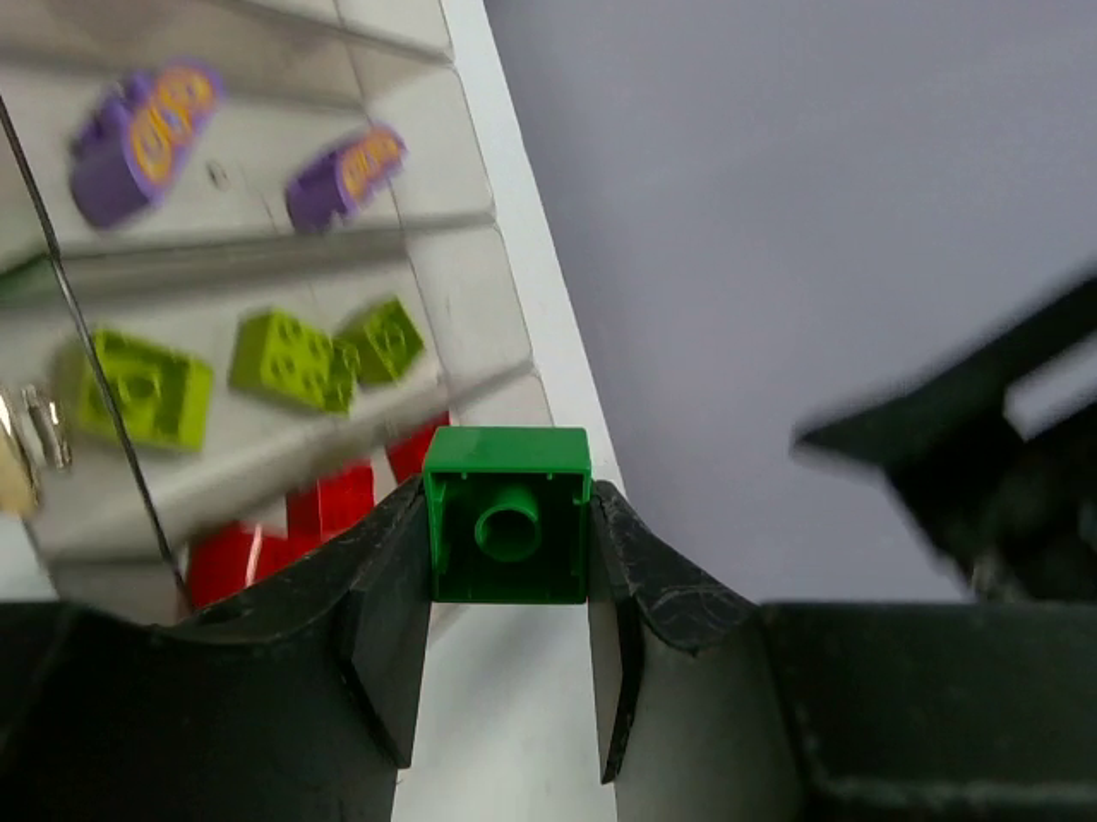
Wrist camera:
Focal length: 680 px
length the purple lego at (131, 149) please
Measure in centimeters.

6.5 centimeters

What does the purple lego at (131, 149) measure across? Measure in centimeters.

3.2 centimeters

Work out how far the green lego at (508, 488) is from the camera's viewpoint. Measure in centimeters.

13.0 centimeters

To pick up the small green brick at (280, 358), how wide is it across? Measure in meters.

0.037 meters

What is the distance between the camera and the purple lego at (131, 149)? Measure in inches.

8.2 inches

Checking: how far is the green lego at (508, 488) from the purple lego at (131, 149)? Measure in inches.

6.8 inches

